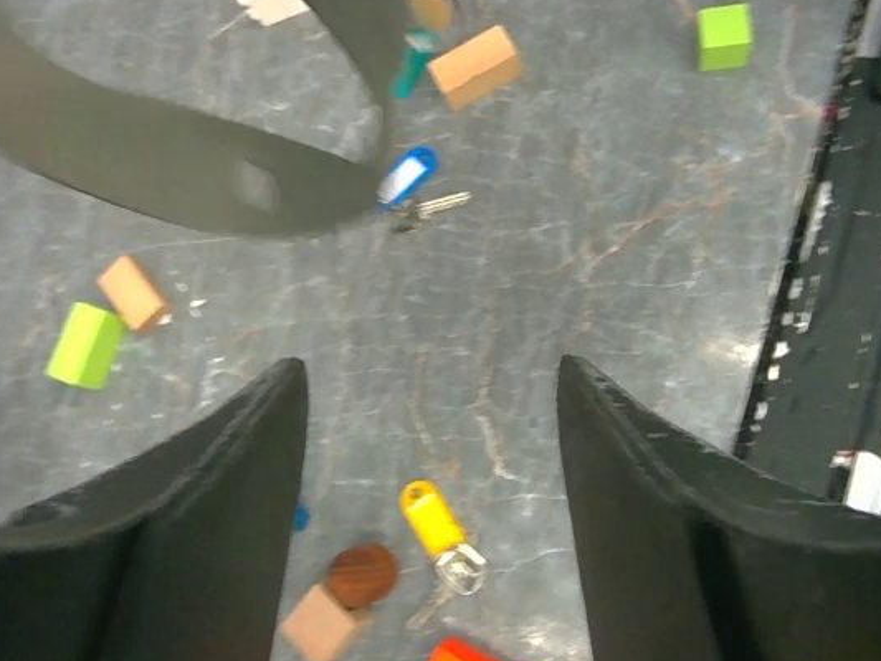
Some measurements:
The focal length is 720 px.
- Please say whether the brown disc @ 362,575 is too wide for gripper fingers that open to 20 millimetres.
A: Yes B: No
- A
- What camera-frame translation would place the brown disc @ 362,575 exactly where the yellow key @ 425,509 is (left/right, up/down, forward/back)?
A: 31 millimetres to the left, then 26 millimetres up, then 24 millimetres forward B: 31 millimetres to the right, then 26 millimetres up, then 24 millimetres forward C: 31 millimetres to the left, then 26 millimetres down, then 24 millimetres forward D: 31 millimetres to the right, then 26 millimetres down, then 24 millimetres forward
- B
